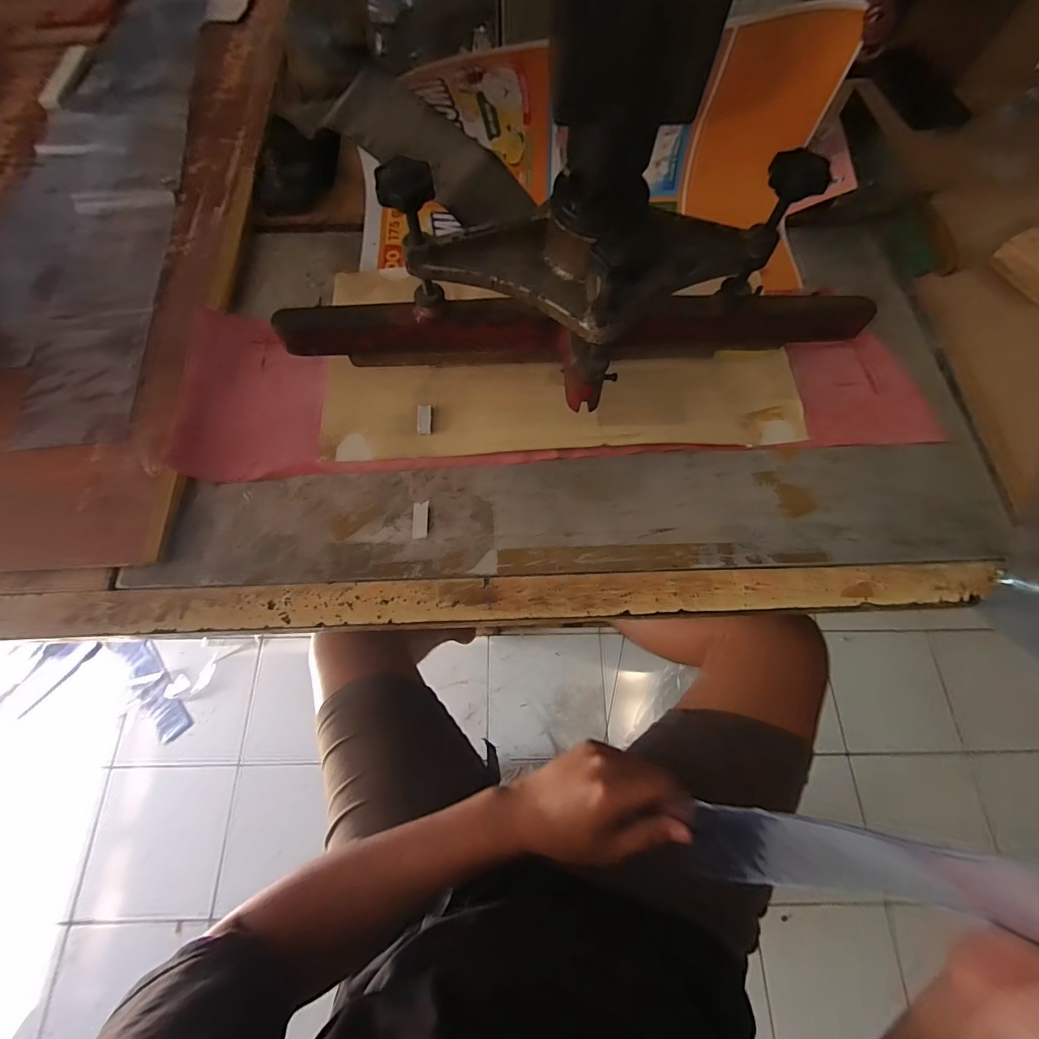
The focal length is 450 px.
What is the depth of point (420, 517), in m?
0.379
